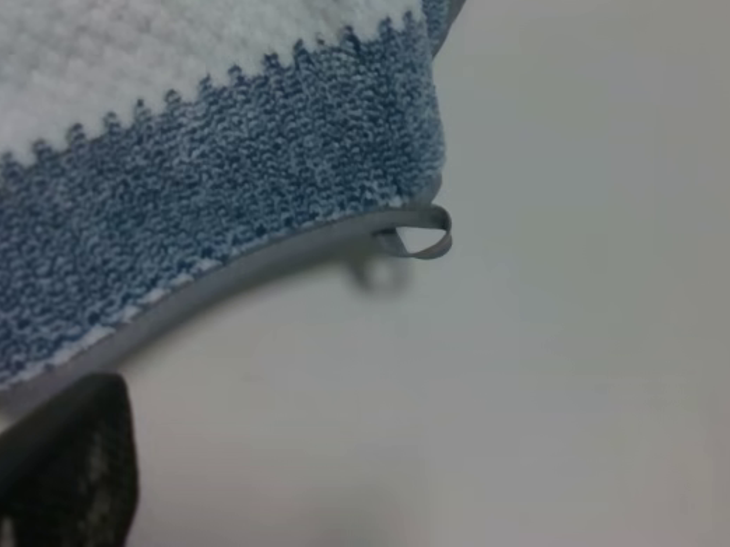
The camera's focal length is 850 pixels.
Does the hand's line of travel pass the towel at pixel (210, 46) at a distance of 3.2 centimetres or less? (yes/no)
Answer:
no
How far away along the pointing direction is the towel from the gripper fingertips? (Unit: cm) Round it.
Answer:
11
